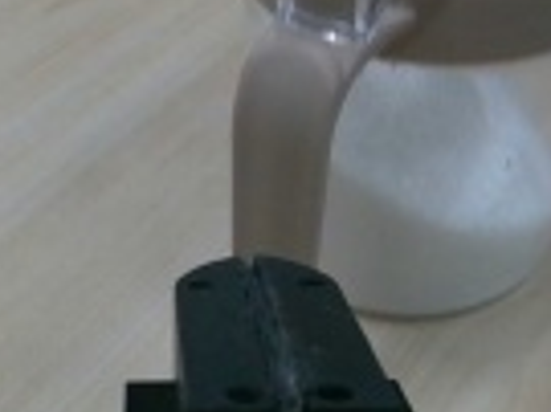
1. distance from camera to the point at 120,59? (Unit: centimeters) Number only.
29.6
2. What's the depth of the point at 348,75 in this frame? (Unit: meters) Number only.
0.147
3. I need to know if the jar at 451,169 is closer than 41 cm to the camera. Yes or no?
yes
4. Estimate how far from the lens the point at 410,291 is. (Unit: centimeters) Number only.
21.4
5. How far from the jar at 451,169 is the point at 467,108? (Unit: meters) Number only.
0.018
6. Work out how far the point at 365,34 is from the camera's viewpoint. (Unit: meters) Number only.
0.150
